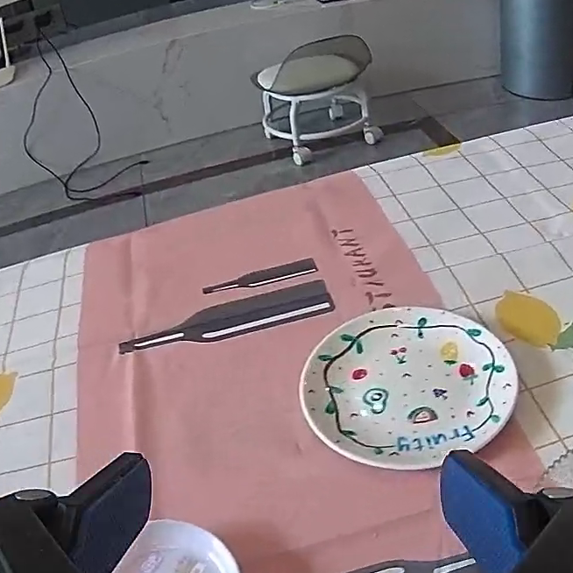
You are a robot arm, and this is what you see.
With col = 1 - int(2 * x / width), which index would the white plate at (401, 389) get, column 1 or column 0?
column 0
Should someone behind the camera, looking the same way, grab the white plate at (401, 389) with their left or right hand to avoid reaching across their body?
right
